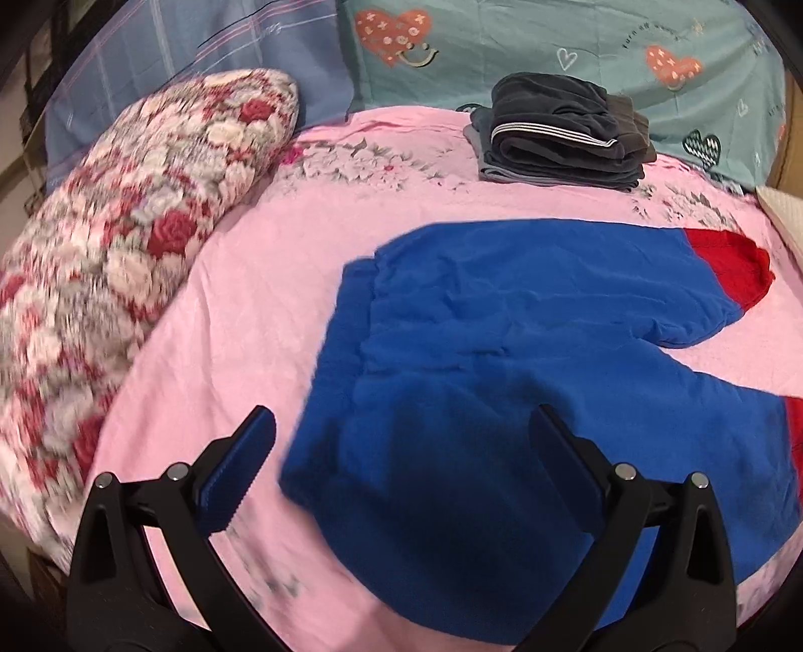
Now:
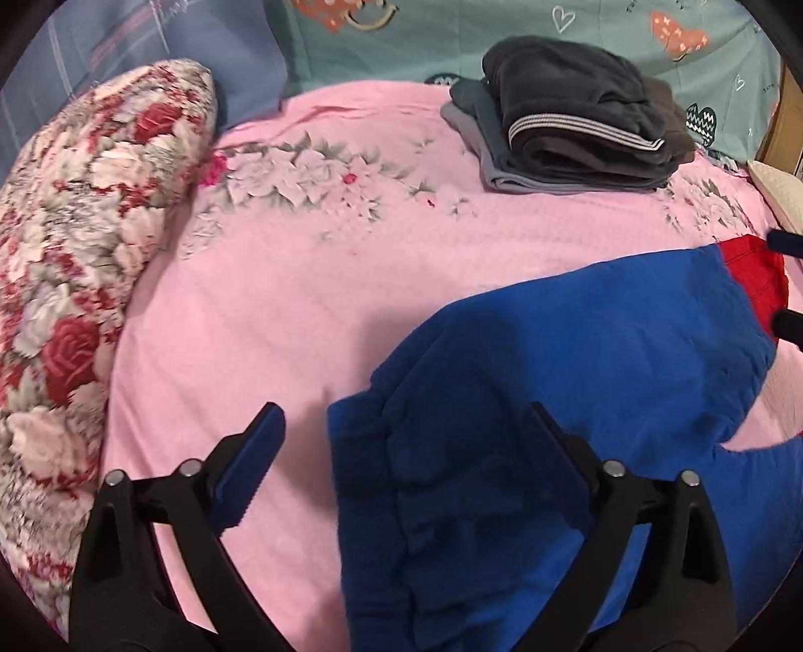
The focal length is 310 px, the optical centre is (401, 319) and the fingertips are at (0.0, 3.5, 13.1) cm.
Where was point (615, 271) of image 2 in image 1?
[563, 226]
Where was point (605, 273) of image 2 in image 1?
[553, 226]
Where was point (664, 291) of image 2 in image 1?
[612, 247]
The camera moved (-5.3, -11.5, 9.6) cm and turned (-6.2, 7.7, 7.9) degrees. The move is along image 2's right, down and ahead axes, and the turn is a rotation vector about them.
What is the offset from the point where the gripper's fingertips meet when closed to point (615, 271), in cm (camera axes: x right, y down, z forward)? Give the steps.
Same point in image 1: (563, 226)
Lens distortion: too large to triangulate
Estimated depth ≈ 19.9 cm
Right of the camera ≈ 16.9 cm
Down from the camera ≈ -3.7 cm
From the fingertips = (right, down, depth) - fingertips = (16.9, -3.7, 19.9) - (0.0, 3.5, 13.1) = (16.9, -7.2, 6.8) cm
Between the fingers? no
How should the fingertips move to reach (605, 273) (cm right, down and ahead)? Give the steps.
Same point in image 1: (553, 226)
Lens distortion: too large to triangulate
Estimated depth ≈ 19.7 cm
Right of the camera ≈ 15.6 cm
Down from the camera ≈ -3.5 cm
From the fingertips = (right, down, depth) - fingertips = (15.6, -3.5, 19.7) - (0.0, 3.5, 13.1) = (15.6, -7.0, 6.6) cm
Between the fingers? no
